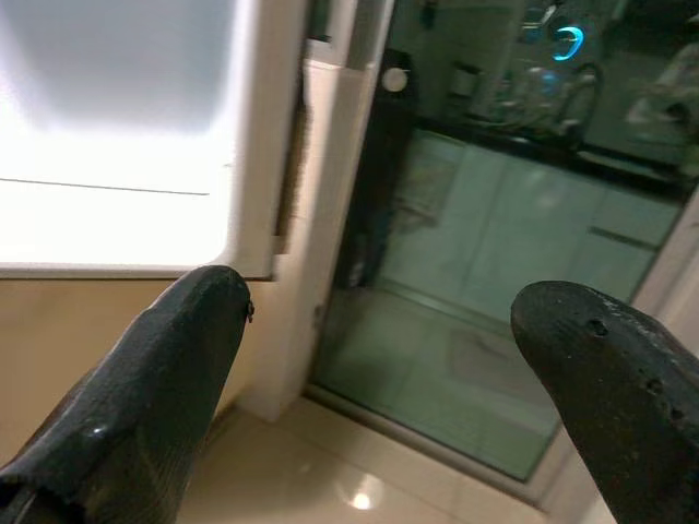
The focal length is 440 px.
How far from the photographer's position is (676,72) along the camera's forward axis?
31.70 inches

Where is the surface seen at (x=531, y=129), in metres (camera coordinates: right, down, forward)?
(0.372, -0.261, 0.901)

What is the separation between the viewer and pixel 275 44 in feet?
0.940

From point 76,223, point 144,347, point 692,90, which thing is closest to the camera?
point 144,347

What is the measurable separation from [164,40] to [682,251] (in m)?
0.981

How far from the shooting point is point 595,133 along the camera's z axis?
34.46 inches

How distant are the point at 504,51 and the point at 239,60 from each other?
0.745m

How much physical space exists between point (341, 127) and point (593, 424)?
2.602 ft

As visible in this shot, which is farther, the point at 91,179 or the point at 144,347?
the point at 91,179

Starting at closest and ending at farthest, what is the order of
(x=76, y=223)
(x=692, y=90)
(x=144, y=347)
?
1. (x=144, y=347)
2. (x=76, y=223)
3. (x=692, y=90)

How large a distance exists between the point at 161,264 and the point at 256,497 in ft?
2.558

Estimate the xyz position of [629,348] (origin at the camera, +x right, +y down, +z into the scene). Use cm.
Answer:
(4.4, 1.4, 6.8)

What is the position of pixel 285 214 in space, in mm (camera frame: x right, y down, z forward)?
(-55, -36, 379)

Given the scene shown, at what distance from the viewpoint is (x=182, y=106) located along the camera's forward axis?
0.302m

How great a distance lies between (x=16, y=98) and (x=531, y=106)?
2.818 feet

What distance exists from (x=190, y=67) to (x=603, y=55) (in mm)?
838

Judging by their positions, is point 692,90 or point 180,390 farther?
point 692,90

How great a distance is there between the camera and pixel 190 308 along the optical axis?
76 millimetres

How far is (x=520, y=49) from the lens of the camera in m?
0.852

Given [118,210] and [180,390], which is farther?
[118,210]

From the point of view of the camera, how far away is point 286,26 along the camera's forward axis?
0.293m

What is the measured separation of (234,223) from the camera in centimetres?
31.4

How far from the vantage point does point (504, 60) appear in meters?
0.863
